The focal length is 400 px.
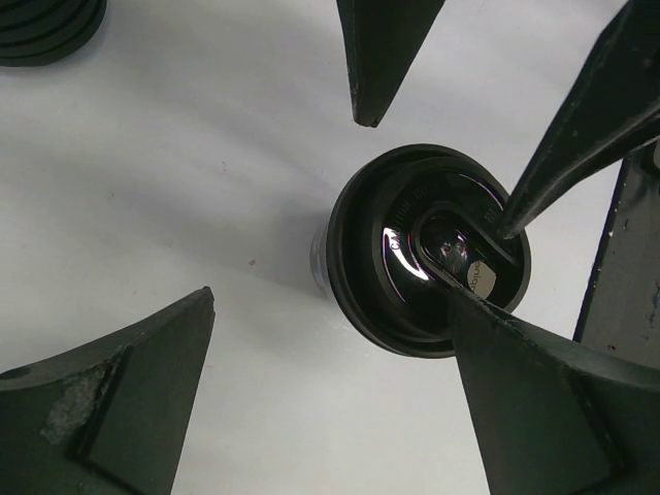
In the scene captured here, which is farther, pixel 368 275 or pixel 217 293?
pixel 217 293

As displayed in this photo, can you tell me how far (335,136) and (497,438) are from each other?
206 millimetres

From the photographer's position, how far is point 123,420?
8.6 centimetres

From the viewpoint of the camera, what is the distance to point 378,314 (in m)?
0.154

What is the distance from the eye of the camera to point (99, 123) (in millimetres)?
226

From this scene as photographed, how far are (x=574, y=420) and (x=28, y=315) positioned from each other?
0.815 feet

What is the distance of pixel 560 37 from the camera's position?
32.2cm

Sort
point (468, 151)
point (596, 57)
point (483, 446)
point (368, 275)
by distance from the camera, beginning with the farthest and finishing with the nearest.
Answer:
1. point (468, 151)
2. point (368, 275)
3. point (483, 446)
4. point (596, 57)

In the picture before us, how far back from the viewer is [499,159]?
300mm

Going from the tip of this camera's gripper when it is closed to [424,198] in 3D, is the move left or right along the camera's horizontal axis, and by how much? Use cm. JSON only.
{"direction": "right", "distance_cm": 3.7}

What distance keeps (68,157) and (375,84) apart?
0.175 meters

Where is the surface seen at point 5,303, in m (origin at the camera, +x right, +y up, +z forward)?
(-0.172, -0.028, 0.209)

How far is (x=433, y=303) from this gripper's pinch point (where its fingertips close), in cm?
4.1

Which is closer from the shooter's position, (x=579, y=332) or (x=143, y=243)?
(x=143, y=243)

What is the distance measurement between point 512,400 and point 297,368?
17.0 cm

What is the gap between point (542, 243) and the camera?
0.307 m

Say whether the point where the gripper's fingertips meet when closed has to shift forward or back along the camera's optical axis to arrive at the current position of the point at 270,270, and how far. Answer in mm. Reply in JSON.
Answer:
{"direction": "forward", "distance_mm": 99}

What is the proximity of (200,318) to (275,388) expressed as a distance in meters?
0.126

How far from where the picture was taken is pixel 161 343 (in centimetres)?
10.5

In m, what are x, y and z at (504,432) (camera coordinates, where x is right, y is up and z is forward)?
(0.044, -0.046, 0.102)

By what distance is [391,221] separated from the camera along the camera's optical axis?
151mm

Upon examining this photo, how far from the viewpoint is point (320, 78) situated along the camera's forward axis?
0.263 meters

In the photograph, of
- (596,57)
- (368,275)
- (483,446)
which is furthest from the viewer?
(368,275)

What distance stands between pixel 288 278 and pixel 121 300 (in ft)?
0.313

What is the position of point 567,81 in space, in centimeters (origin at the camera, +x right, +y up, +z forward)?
(18.9, 13.6, 32.2)

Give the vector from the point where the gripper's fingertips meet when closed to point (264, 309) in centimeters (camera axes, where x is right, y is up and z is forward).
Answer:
(-4.0, -1.9, 9.7)

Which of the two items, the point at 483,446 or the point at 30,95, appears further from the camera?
the point at 30,95
